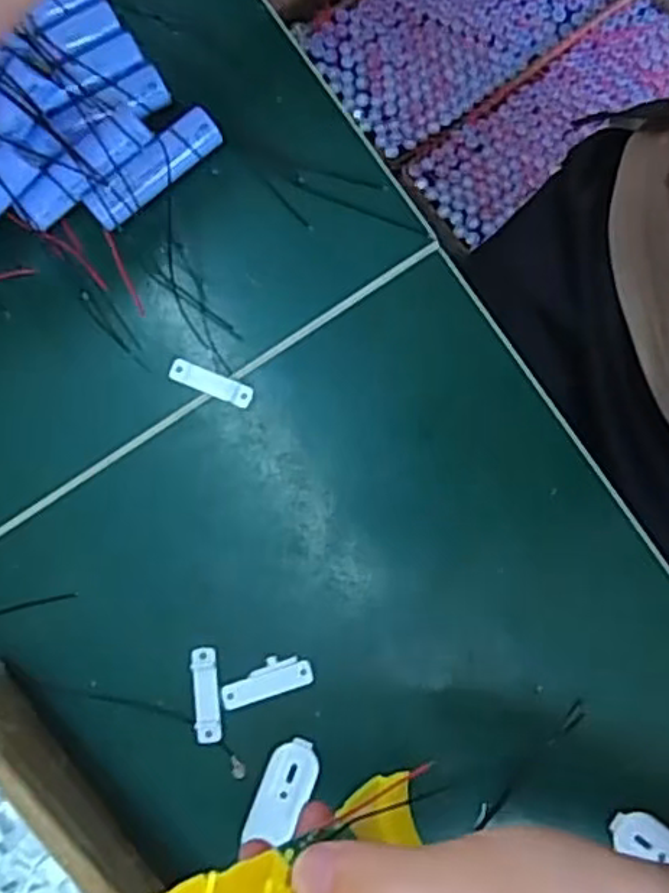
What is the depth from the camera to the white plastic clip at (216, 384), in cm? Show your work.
Opposite edges: (169, 368), (253, 400)
True size across the line of sight ≈ 3.9 cm
Size in the image = √((253 − 169)² + (400 − 368)²) = 90 px
Focal length ≈ 820 px
Distance = focal length × true size ÷ size in the image = 820 × 3.9 ÷ 90 = 35.5 cm
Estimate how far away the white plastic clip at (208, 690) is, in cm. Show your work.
Opposite edges: (204, 646), (210, 745)
True size across the line of sight ≈ 4.1 cm
Size in the image = √((210 − 204)² + (745 − 646)²) = 99 px
Distance = focal length × true size ÷ size in the image = 820 × 4.1 ÷ 99 = 34.0 cm
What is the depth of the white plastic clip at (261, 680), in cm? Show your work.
Opposite edges: (220, 695), (311, 665)
True size across the line of sight ≈ 3.9 cm
Size in the image = √((311 − 220)² + (695 − 665)²) = 96 px
Distance = focal length × true size ÷ size in the image = 820 × 3.9 ÷ 96 = 33.3 cm
